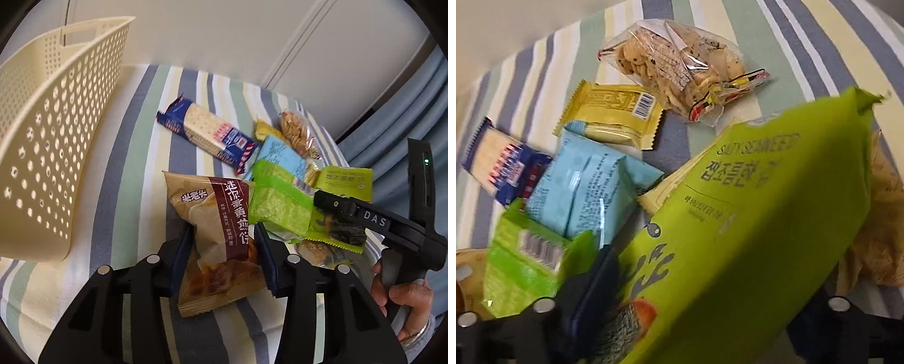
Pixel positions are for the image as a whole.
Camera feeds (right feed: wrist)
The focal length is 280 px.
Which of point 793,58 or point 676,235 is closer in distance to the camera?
point 676,235

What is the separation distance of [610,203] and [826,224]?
10.5 cm

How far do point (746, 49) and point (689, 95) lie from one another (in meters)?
0.082

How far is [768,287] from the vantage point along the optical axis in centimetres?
6.6

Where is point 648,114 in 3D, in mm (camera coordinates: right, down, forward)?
(-21, -44, 184)

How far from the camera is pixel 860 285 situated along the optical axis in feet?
0.371

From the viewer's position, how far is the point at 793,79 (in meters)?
0.178

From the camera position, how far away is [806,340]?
69mm

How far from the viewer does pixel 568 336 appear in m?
0.067

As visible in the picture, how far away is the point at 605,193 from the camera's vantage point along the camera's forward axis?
14.2 cm

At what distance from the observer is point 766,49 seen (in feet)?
0.642

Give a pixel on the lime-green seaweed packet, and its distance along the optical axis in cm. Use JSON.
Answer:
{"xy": [738, 240], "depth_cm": 6.4}

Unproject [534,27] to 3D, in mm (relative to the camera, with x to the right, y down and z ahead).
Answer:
(-176, -182, 270)

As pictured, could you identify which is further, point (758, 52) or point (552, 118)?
point (552, 118)

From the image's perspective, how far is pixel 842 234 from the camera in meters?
0.071

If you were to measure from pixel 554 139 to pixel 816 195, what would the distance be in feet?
0.662

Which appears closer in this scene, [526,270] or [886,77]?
[526,270]

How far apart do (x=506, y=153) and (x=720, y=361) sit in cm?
20.2
